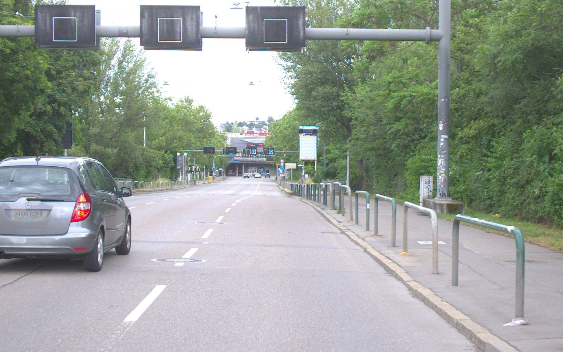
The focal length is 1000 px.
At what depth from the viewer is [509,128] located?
87.8 feet

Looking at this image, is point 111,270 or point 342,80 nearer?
point 111,270

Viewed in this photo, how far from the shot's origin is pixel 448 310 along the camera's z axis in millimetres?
10564

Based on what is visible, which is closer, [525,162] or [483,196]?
[525,162]

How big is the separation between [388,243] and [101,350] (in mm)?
11722

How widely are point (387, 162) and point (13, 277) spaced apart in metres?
50.9

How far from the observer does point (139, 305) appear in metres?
10.9

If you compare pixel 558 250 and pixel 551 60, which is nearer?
pixel 558 250

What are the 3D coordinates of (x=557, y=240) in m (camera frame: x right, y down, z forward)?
(5.32, 1.29, 19.24)

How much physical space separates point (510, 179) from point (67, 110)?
39.6 metres

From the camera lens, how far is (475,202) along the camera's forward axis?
33434 mm

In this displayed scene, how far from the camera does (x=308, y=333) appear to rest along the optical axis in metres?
9.38

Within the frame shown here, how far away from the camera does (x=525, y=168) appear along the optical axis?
26.0 m

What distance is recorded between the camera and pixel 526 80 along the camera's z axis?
2532 cm

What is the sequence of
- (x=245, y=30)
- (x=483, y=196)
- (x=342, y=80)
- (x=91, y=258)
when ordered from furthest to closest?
(x=342, y=80) > (x=483, y=196) > (x=245, y=30) > (x=91, y=258)

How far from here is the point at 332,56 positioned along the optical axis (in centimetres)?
7095

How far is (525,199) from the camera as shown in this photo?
85.9ft

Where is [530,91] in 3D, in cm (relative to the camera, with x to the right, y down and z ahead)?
(632, -203, 2528)

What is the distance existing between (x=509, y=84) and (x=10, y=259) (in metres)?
16.3

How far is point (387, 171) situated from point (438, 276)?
52.1 metres

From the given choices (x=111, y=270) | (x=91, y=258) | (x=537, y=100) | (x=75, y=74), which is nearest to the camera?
(x=91, y=258)

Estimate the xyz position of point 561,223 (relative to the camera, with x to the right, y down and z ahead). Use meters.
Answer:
(6.71, 1.19, 23.88)

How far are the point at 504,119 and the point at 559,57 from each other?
142 inches
